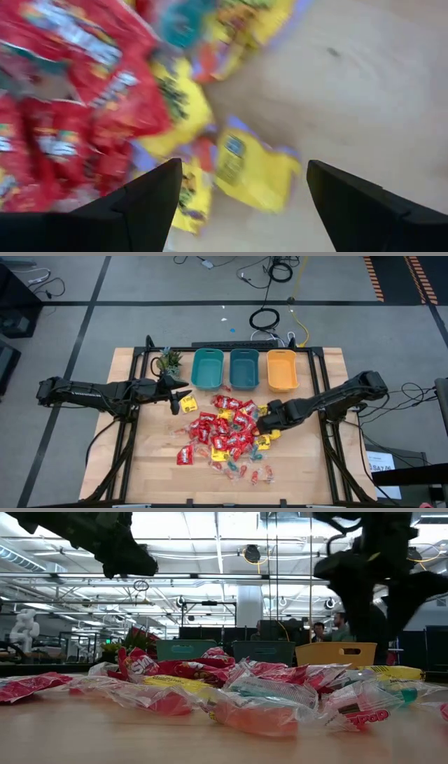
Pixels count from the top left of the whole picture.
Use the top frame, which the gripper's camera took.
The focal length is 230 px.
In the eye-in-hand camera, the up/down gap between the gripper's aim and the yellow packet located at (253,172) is 2.6 centimeters down.
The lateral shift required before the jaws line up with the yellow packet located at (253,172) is 0.9 centimeters right.
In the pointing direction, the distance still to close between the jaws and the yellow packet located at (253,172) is 3.9 centimeters.
